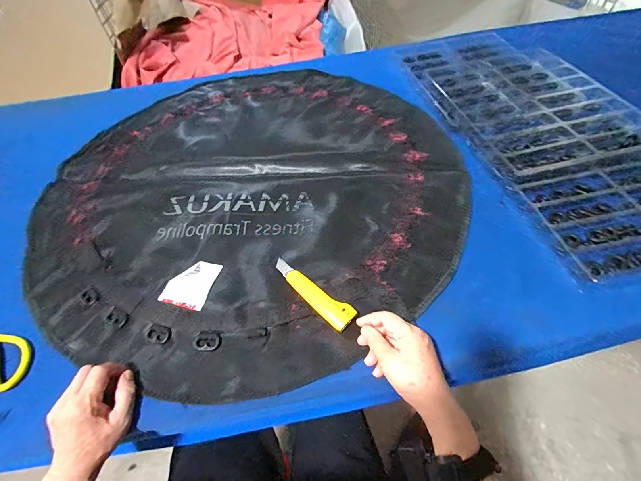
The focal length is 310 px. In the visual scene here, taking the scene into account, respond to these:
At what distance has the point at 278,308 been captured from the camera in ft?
1.635

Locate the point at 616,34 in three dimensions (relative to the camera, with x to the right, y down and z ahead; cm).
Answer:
(96.6, -66.9, 101.3)

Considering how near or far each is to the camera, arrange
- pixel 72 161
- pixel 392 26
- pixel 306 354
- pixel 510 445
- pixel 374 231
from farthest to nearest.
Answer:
1. pixel 392 26
2. pixel 510 445
3. pixel 72 161
4. pixel 374 231
5. pixel 306 354

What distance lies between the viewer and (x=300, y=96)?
90.6 cm

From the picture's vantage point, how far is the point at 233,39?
1730 millimetres

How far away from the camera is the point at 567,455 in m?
0.920

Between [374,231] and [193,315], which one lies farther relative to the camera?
[374,231]

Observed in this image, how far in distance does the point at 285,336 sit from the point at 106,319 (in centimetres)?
30.0

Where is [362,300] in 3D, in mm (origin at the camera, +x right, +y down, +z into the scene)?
(66, 94, 491)

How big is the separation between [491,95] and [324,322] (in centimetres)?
67.6

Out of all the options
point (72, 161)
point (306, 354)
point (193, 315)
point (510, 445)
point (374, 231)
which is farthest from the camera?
point (510, 445)

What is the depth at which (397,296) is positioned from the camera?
492mm

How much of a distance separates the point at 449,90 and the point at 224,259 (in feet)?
2.233

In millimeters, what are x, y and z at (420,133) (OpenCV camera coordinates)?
(234, -250, 728)

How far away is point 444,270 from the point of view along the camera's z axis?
0.521 meters

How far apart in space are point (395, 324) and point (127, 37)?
1.801 m

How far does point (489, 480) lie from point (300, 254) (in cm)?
38.8

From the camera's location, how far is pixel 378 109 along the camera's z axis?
0.811m

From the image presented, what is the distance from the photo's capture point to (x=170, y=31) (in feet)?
5.553

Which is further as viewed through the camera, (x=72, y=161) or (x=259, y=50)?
(x=259, y=50)

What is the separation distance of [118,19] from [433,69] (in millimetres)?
1425

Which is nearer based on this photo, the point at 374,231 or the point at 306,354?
the point at 306,354

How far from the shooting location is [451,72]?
0.845 m
